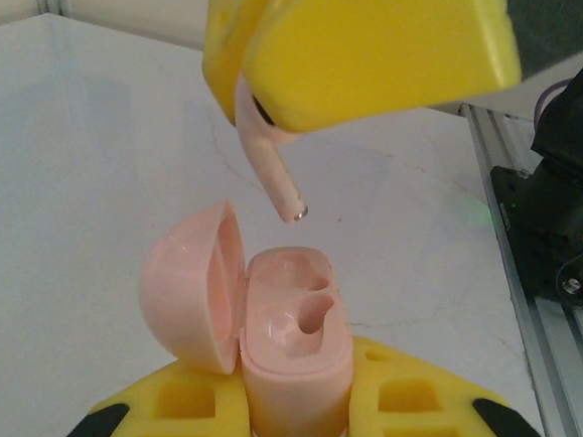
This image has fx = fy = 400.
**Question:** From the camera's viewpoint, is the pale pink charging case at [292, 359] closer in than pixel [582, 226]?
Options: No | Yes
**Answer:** Yes

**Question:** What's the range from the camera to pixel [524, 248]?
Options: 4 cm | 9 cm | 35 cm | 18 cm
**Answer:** 35 cm

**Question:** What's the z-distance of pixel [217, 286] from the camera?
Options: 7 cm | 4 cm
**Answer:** 7 cm

